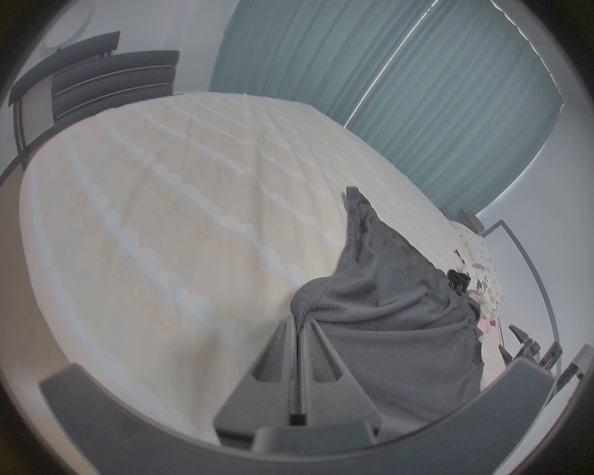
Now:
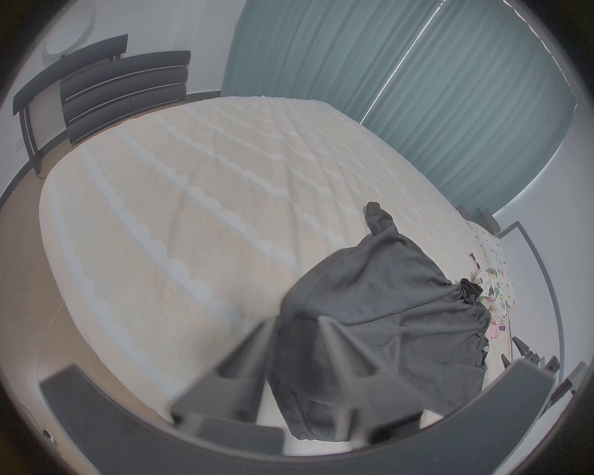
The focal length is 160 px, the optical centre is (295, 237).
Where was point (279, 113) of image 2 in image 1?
[259, 108]
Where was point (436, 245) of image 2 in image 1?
[419, 237]
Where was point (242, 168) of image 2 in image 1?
[211, 150]
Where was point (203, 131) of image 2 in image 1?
[178, 119]
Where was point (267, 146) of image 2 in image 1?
[241, 134]
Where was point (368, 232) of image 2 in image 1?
[344, 214]
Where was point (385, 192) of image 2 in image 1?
[363, 183]
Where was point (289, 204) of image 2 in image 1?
[255, 182]
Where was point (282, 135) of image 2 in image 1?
[258, 126]
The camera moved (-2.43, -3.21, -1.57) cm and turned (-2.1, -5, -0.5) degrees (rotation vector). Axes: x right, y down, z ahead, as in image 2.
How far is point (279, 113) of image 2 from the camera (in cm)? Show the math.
In image 1: (259, 108)
Lens distortion: too large to triangulate
Depth by eye ≈ 41.9 cm
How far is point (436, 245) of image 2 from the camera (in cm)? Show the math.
In image 1: (419, 237)
Lens distortion: too large to triangulate
Depth by eye ≈ 36.2 cm
